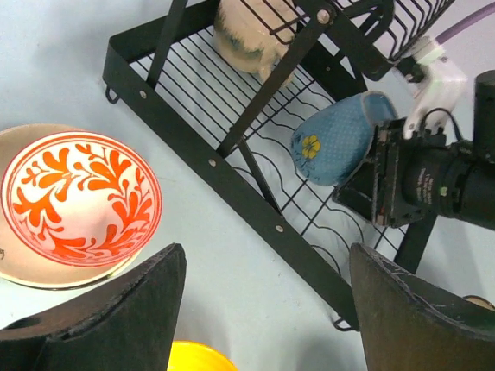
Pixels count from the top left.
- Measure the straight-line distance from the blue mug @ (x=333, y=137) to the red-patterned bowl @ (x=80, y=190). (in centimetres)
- 24.2 cm
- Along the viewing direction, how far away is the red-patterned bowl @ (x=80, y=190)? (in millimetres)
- 329 mm
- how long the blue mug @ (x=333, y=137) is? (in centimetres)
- 11.6 cm
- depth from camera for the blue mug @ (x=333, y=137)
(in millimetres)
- 373 mm
